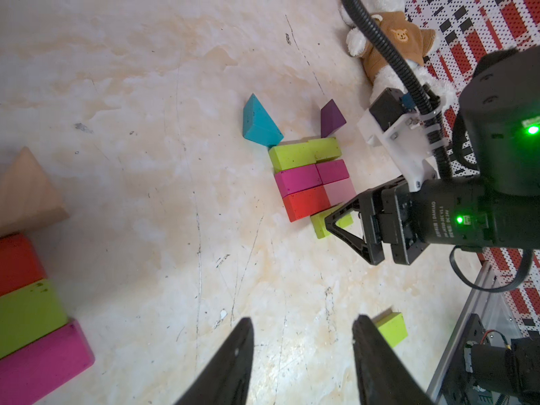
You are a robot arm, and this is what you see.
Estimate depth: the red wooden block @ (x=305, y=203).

approx. 11.0 inches

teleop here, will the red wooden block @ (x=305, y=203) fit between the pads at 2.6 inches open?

yes

